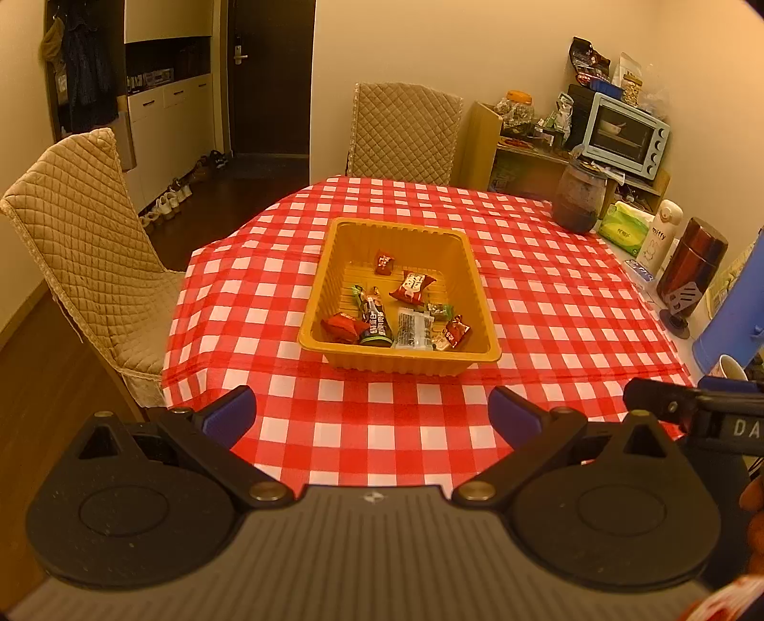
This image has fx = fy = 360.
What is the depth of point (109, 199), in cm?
76.5
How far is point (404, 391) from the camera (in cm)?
39.9
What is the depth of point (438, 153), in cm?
136.6
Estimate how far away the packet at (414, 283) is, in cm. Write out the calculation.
Actual size ≈ 4.9 cm
Opposite edges: (403, 302), (420, 273)
Size in the image = √((420 - 403)² + (302 - 273)²) = 34 px
Depth = focal length · actual size / size in the image = 360 · 4.9 / 34 = 51.9 cm
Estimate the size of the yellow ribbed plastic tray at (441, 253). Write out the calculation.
Actual size ≈ 21.6 cm
Opposite edges: (312, 289), (488, 308)
Size in the image = √((488 - 312)² + (308 - 289)²) = 177 px
